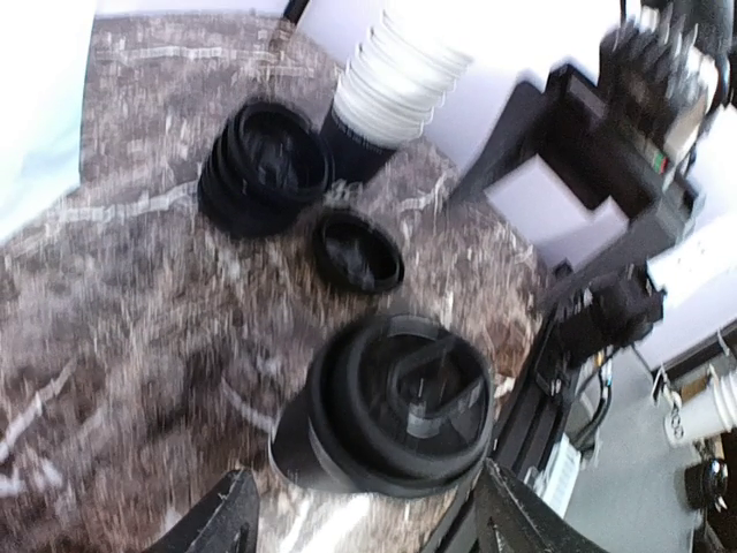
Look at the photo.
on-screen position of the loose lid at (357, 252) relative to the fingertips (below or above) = above
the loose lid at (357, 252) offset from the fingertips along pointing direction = 11 inches
